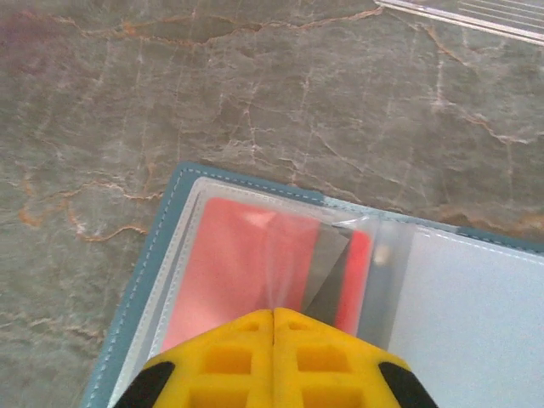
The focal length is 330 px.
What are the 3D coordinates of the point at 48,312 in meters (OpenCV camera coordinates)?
(-0.088, 0.043, 0.127)

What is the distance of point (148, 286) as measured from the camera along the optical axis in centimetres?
12.0

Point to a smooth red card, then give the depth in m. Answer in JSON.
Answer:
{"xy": [229, 263], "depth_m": 0.115}

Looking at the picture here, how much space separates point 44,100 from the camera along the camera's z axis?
162mm

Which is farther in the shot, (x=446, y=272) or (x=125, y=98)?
(x=125, y=98)

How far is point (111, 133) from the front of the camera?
0.484 ft

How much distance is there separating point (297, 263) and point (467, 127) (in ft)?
0.26

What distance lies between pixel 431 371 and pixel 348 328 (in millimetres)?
25

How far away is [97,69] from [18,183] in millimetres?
65

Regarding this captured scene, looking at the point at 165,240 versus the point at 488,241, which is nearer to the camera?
the point at 488,241

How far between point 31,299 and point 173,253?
63 mm

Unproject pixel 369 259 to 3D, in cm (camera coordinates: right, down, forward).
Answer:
(3.1, 1.9, 10.8)

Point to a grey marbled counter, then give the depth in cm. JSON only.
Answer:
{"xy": [255, 85], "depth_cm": 14.1}

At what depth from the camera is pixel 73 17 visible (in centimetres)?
17.7

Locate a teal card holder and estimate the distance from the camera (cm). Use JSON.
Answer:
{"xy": [161, 255], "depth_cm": 12.3}

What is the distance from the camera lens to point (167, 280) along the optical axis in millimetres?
119

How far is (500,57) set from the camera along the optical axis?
0.406ft

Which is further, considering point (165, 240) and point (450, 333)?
point (165, 240)

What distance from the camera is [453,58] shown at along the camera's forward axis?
12.7cm

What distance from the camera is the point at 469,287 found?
0.328 feet
